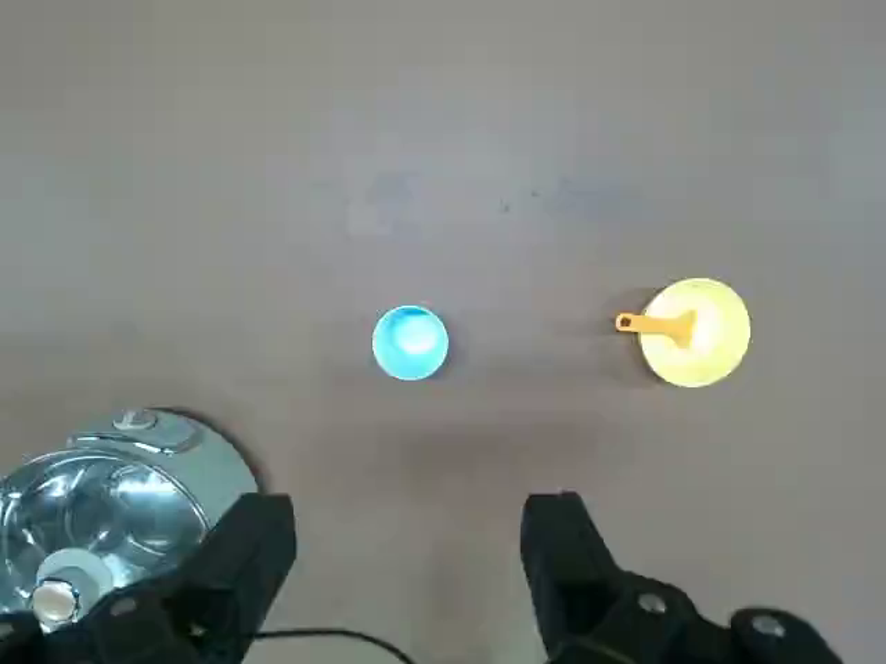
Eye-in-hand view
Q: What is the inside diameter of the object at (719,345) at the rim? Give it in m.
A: 0.11 m
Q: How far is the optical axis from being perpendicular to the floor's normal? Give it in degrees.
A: 82°
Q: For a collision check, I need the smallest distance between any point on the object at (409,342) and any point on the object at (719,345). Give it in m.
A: 0.21 m
